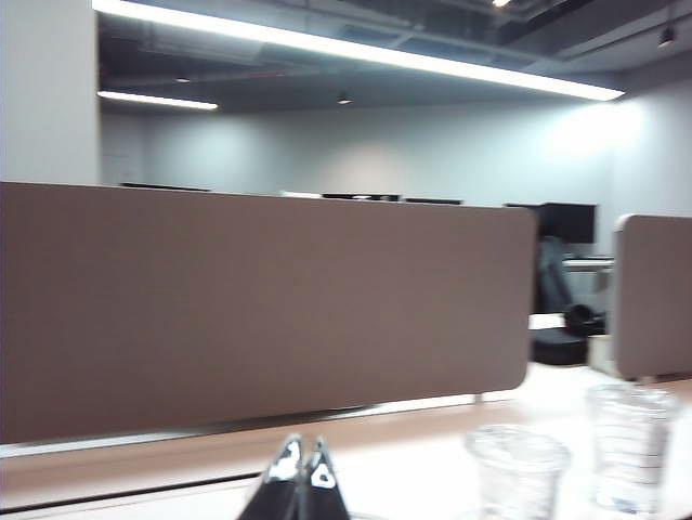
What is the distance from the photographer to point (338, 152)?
5370mm

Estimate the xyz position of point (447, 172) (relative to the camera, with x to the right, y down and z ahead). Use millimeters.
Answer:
(1083, -927, 5209)

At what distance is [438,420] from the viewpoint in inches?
31.38

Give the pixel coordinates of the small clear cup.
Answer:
[518, 469]

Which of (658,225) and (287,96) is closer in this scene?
(658,225)

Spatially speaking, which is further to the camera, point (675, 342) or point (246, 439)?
point (675, 342)

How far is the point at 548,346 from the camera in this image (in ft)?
3.780

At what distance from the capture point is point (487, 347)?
87.1cm

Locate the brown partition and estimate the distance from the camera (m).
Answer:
(260, 304), 0.711 m

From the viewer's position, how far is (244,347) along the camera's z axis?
0.708 metres

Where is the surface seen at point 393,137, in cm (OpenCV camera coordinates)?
(51.3, -132.3, 528.3)

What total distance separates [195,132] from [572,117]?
13.028 ft

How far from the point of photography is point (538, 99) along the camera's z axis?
16.729ft

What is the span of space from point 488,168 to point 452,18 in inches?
64.34

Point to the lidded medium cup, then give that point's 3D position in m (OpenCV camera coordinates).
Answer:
(629, 444), at (0.303, 0.197, 0.522)

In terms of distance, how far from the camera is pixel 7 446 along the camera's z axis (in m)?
0.665

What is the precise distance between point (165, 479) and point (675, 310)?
999 millimetres

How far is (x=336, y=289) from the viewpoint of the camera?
753 millimetres

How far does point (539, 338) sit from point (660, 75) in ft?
15.317

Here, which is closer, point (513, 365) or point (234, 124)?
point (513, 365)
